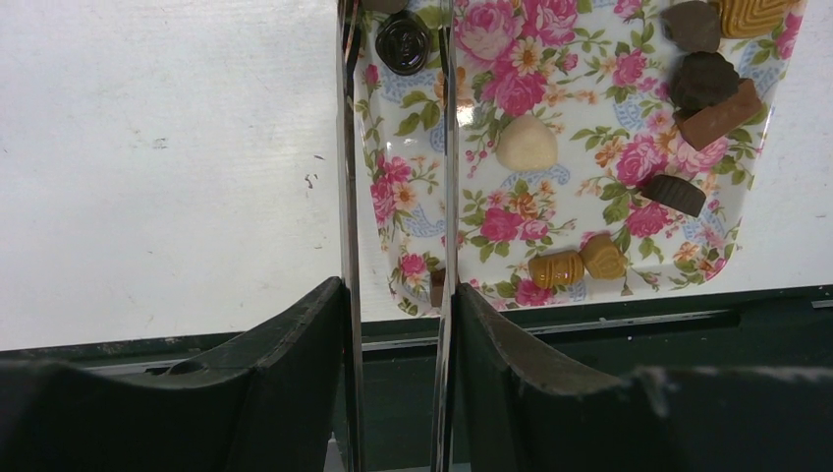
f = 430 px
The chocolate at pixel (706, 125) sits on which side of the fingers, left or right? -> right
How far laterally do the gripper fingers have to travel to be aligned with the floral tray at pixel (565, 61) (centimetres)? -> 8 centimetres right
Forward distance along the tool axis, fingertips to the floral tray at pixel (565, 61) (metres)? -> 0.13 metres
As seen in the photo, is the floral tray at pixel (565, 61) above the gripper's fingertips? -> yes
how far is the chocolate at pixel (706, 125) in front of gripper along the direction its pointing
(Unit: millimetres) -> 105 millimetres
